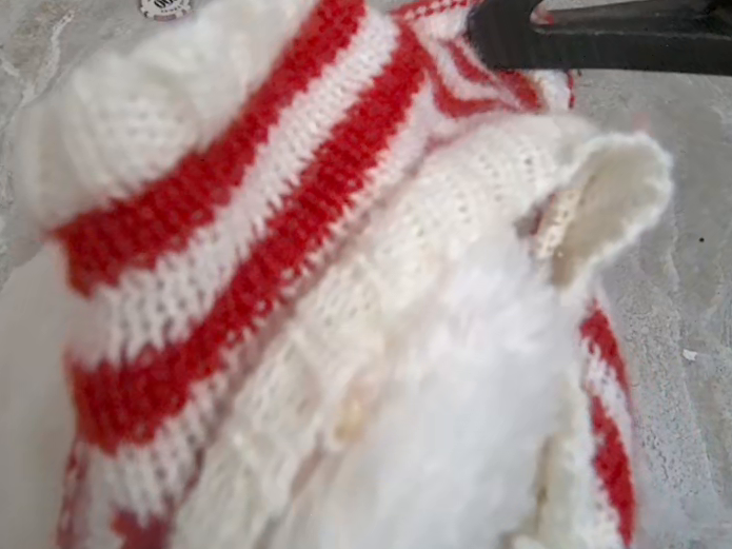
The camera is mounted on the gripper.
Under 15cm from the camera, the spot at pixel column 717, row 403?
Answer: no
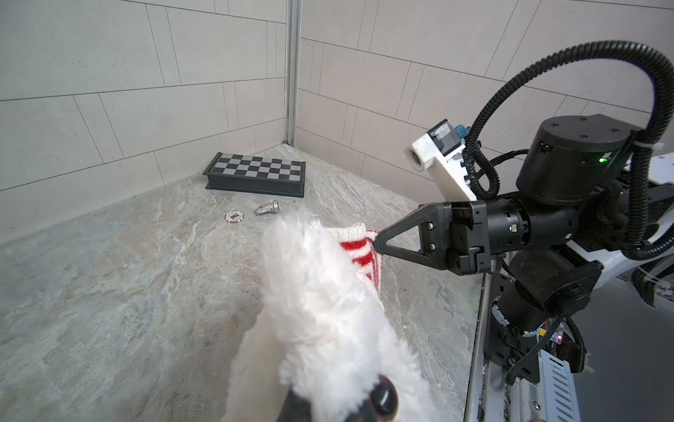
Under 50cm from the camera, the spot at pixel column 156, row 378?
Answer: yes
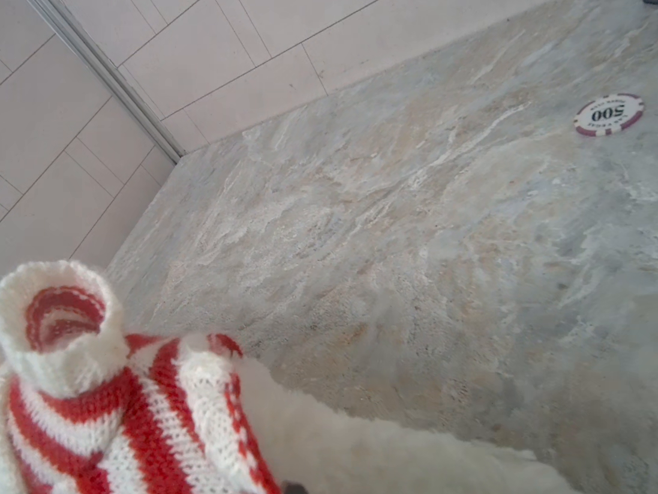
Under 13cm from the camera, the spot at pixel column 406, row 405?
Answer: no
